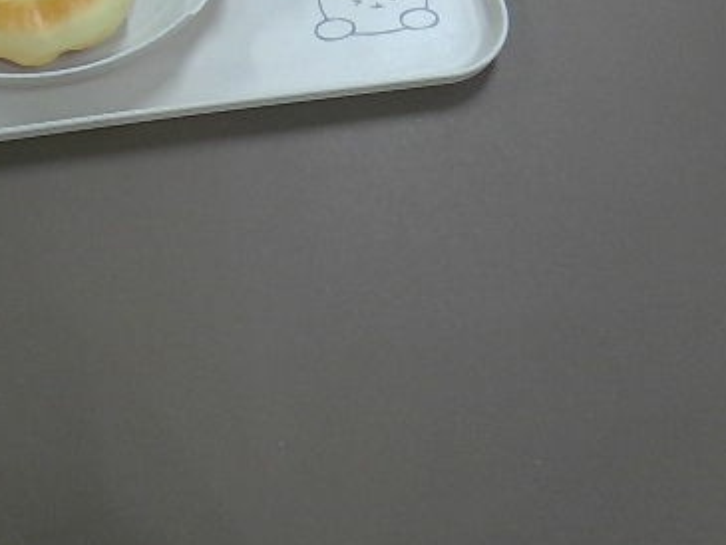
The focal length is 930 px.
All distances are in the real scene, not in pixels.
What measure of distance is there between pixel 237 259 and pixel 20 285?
9.3 cm

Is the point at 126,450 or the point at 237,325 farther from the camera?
the point at 237,325

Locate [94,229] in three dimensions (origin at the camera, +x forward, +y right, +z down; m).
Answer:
(0.395, -0.117, -0.019)

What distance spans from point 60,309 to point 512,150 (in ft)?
0.708

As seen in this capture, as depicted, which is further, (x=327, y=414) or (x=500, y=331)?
(x=500, y=331)

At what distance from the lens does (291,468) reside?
368mm

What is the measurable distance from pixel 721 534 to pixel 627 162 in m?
0.169

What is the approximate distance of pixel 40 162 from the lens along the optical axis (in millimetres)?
405

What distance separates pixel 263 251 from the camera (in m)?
0.403

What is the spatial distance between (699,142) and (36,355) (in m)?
0.316

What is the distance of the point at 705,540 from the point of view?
38.1 cm

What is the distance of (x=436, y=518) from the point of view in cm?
36.9

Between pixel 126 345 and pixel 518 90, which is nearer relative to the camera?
pixel 126 345

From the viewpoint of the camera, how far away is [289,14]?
0.448 m

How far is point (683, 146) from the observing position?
45.1cm

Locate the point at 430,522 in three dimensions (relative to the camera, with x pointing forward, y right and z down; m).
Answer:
(0.368, 0.027, 0.099)

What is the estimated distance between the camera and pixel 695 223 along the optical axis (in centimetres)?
43.6

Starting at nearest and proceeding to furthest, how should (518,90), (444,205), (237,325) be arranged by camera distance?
(237,325), (444,205), (518,90)

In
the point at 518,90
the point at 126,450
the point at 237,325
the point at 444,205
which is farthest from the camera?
the point at 518,90

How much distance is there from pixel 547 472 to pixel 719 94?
8.17 inches

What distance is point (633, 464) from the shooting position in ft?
1.275

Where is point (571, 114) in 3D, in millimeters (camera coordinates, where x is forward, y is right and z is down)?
(450, 97, -74)

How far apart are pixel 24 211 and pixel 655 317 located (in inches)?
10.95
